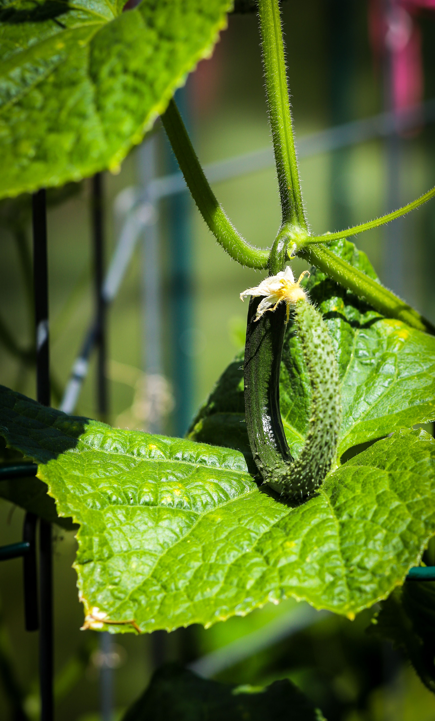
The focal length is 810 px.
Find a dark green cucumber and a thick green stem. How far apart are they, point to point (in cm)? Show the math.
Dark green cucumber: pixel (268, 395), depth ≈ 27.8 cm
Thick green stem: pixel (208, 195), depth ≈ 28.6 cm
Gap across the image ≈ 7.3 cm
Depth gap = 28.6 - 27.8 = 0.8 cm
Total distance = √(gap across the image² + depth gap²) = √(7.3² + 0.8²) = 7.3 cm
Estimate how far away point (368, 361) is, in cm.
32.7
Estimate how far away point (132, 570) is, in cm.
25.1
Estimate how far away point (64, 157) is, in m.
0.21
